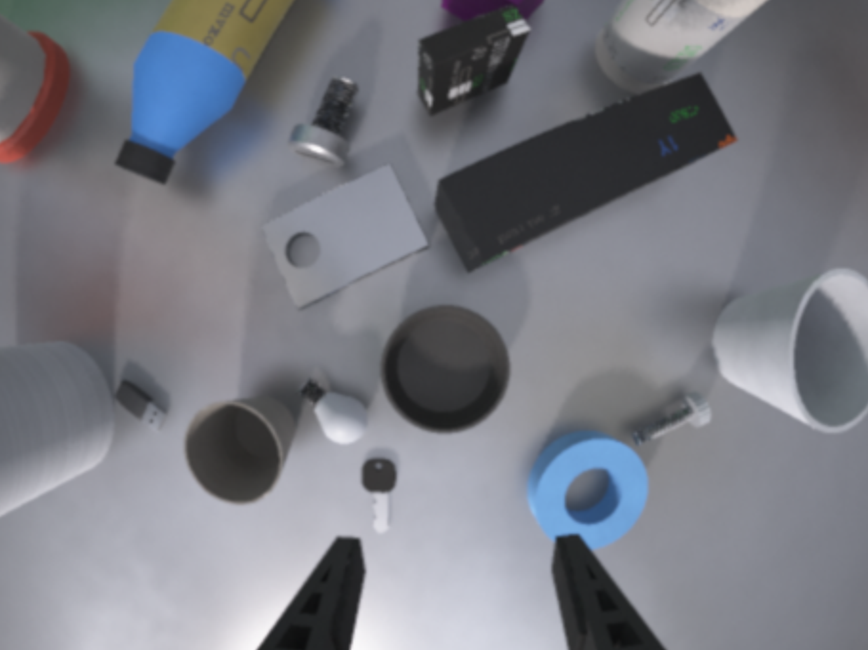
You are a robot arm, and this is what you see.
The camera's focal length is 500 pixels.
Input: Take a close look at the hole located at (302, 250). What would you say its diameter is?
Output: Approximately 2 centimetres
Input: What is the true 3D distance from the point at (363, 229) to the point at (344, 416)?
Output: Approximately 9 centimetres
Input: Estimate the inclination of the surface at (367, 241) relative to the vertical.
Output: Approximately 90 degrees
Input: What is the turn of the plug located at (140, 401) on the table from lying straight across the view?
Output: Approximately 33 degrees
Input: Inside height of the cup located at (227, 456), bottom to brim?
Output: Approximately 5 centimetres
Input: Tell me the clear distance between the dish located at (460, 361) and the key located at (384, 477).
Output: Approximately 3 centimetres
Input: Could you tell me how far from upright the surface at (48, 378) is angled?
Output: Approximately 0 degrees
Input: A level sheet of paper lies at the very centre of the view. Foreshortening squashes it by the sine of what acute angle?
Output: Approximately 87 degrees
